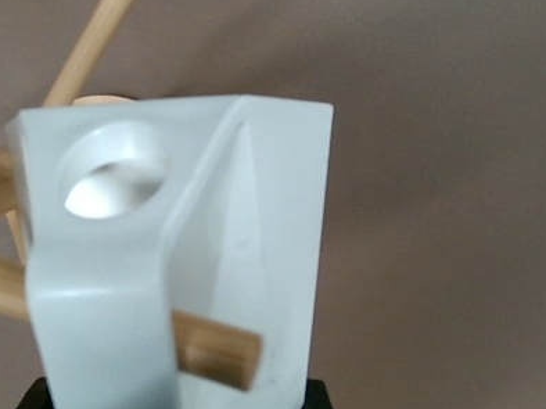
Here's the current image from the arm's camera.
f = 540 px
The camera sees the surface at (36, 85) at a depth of 13 in.
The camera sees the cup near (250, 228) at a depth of 5 in.
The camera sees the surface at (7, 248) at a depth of 14 in.
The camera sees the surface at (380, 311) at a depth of 15 in.
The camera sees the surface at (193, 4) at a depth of 13 in.
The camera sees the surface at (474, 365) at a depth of 16 in.
